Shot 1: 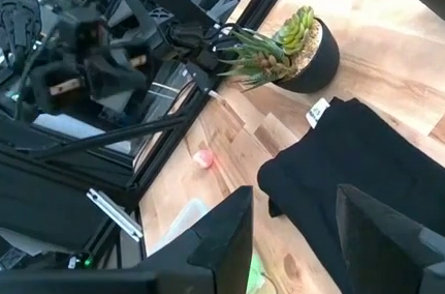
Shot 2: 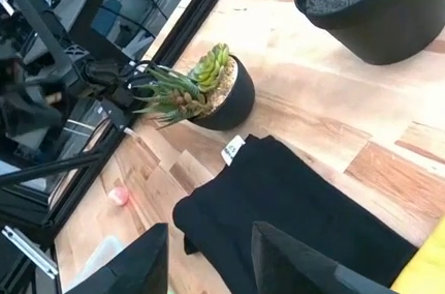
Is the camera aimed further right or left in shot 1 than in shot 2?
left
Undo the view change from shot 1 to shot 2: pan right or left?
left
